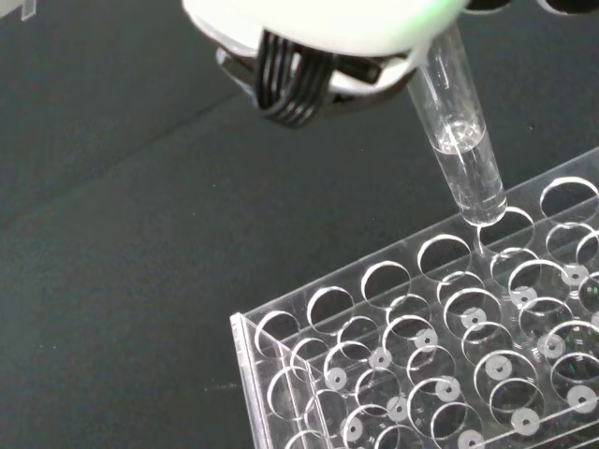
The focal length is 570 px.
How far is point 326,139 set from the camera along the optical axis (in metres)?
0.36

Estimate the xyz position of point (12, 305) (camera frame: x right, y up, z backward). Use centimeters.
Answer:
(-20.3, -5.6, -40.5)

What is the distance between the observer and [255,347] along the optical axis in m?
0.23

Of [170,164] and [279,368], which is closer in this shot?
[279,368]

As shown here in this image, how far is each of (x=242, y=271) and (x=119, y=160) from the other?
6.34 inches

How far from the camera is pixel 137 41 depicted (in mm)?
503

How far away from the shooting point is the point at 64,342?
0.37 meters

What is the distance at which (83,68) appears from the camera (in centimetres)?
51.7

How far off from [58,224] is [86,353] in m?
0.12

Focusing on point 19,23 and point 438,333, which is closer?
point 438,333

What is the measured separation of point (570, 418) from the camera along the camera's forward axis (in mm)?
231

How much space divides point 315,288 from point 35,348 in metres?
0.24

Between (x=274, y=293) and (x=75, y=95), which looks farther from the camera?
(x=75, y=95)

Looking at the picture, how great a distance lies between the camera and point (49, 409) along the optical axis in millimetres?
348

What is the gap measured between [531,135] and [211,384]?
0.22 m

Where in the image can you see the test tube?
(460, 141)

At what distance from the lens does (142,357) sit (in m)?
0.34

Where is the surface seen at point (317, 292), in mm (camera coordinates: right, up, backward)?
(6, -27, -227)
